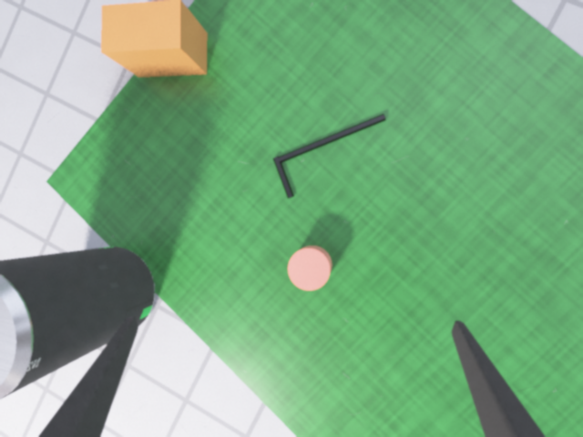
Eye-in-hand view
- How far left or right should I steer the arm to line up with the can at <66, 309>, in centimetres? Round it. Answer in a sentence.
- For the fingers to line up with the can at <66, 309>, the hand should shift 12 cm to the left.
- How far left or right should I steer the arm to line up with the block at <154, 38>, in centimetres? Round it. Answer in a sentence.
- For the fingers to line up with the block at <154, 38>, the hand should shift 9 cm to the left.
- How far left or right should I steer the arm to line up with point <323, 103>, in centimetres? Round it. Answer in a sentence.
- For the fingers to line up with point <323, 103>, the hand should shift 2 cm to the right.
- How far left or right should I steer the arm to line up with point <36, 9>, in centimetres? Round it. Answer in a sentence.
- For the fingers to line up with point <36, 9>, the hand should shift 20 cm to the left.
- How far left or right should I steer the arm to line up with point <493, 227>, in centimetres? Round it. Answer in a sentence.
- For the fingers to line up with point <493, 227>, the hand should shift 13 cm to the right.
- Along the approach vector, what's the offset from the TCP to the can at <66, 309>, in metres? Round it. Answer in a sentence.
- Along where the gripper points, the separation between its tips and the can at <66, 309> is 0.05 m.
